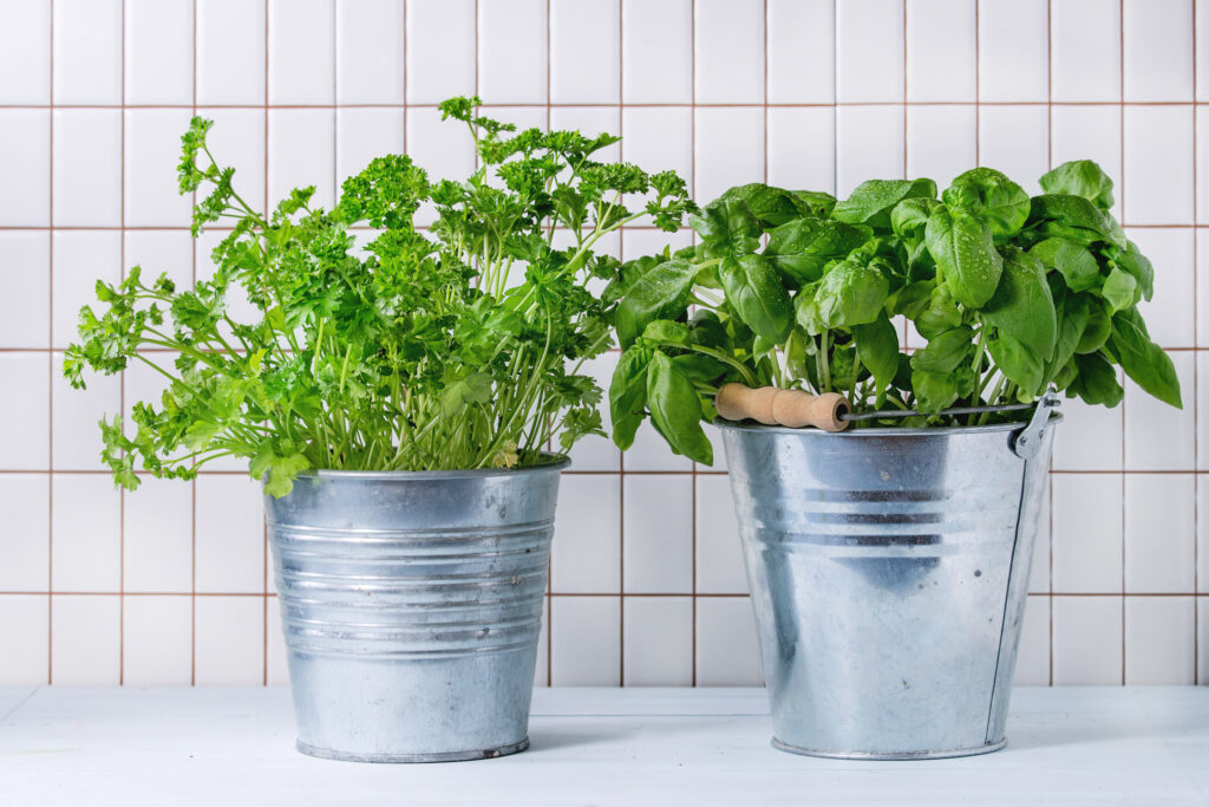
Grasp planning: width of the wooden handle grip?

16mm

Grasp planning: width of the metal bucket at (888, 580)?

153mm

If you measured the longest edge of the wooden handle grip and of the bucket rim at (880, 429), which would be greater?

the bucket rim

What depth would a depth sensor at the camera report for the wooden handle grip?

788mm

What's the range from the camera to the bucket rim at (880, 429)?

794mm

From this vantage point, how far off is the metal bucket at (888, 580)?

802mm

